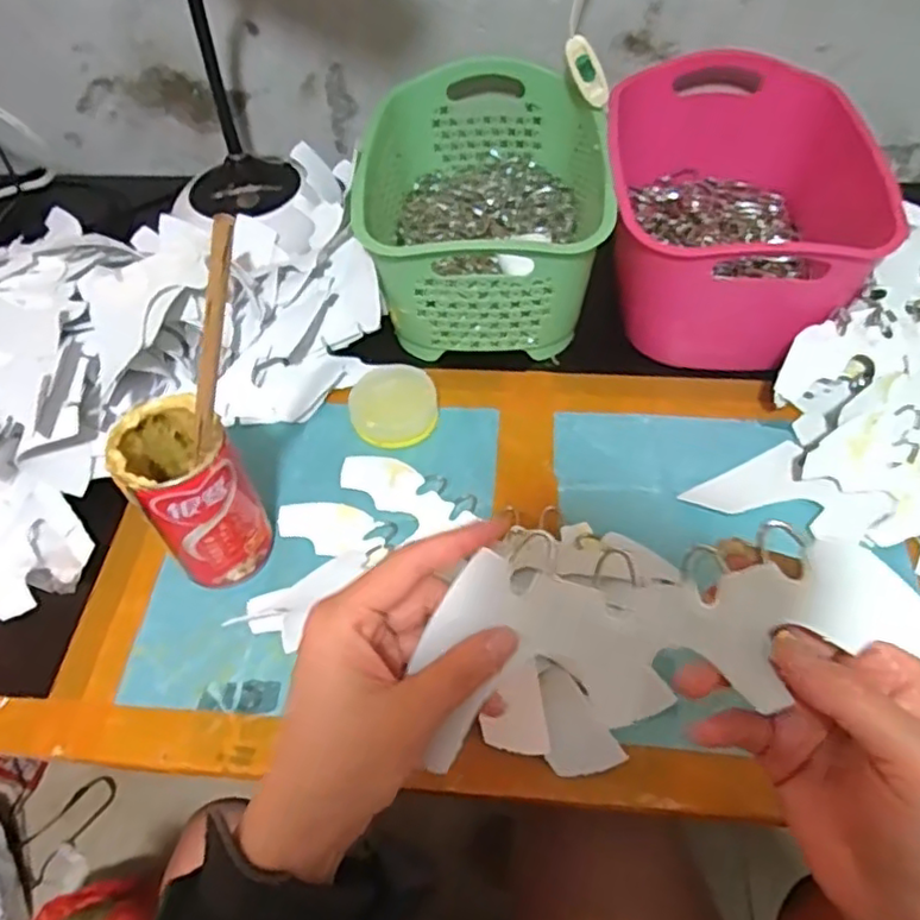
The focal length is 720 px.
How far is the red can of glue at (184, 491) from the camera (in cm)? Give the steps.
Endpoints: (131, 409), (258, 570)
Real size: about 12.9 cm
Size in the image = sqrt((258 - 131)^2 + (570 - 409)^2) = 205 px
Distance from the camera = focal length * real size / size in the image = 720 * 12.9 / 205 = 45.3 cm
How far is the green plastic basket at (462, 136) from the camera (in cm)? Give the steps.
Endpoints: (481, 58), (481, 353)
Real size: about 25.4 cm
Size in the image = 353 - 58 = 295 px
Distance from the camera = focal length * real size / size in the image = 720 * 25.4 / 295 = 62.0 cm
